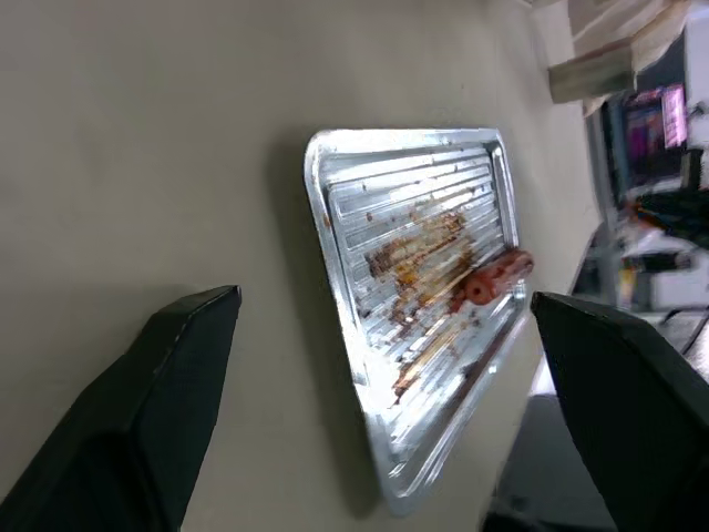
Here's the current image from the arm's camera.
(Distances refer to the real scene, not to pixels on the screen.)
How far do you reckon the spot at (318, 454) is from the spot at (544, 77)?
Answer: I get 50.3 centimeters.
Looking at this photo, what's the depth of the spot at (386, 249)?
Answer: Depth: 19.3 centimeters.
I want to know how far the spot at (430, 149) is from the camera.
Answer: 23.0 centimeters from the camera.
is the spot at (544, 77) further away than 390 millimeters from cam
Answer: yes
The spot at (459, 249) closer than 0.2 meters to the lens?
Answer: no
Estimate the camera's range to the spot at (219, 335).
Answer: It's about 8.8 centimeters away.
